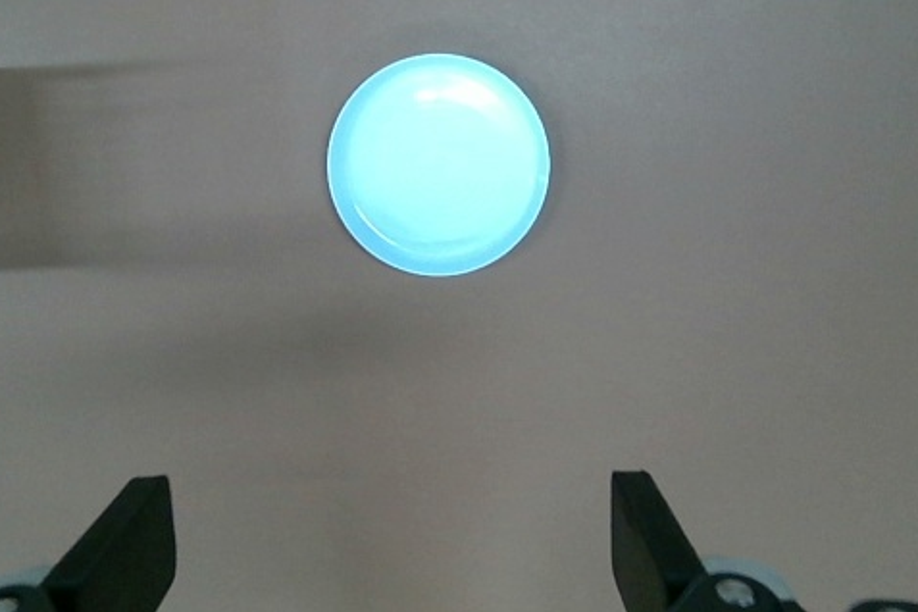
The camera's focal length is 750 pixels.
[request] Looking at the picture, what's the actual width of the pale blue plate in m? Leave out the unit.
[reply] 0.184
